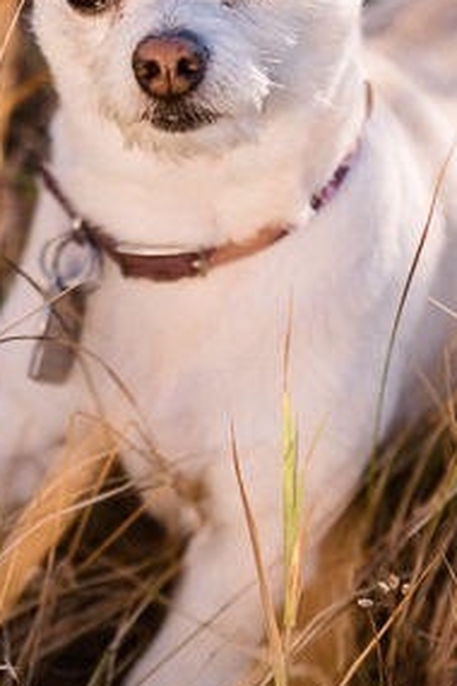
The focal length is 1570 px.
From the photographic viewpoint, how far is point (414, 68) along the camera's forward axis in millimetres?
2759

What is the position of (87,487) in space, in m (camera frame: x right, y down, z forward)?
(-0.20, 0.21, 2.24)

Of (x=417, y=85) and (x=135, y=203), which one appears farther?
(x=417, y=85)

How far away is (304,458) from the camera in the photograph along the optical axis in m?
2.20

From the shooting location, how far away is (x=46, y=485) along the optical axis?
2.13 metres

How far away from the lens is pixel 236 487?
219 cm

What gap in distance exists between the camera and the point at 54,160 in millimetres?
2308

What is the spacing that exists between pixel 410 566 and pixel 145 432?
43 cm

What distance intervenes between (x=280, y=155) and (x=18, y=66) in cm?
113

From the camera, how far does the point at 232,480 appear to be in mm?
2196

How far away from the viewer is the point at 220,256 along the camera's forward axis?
2.18 m

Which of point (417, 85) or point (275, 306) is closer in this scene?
point (275, 306)

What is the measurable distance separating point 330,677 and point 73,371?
1.89ft

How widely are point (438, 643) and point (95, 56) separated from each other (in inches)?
35.6

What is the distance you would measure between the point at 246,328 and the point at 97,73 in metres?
0.42

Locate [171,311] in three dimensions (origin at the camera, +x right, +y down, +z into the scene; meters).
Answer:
(-0.08, -0.04, 2.23)

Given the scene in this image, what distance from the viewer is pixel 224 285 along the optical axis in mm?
2194

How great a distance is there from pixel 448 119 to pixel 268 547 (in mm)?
862

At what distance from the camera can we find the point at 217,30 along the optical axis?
1.96 meters

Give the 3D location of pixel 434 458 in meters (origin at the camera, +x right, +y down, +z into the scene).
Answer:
(0.31, 0.18, 2.42)

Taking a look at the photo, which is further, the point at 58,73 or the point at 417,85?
the point at 417,85
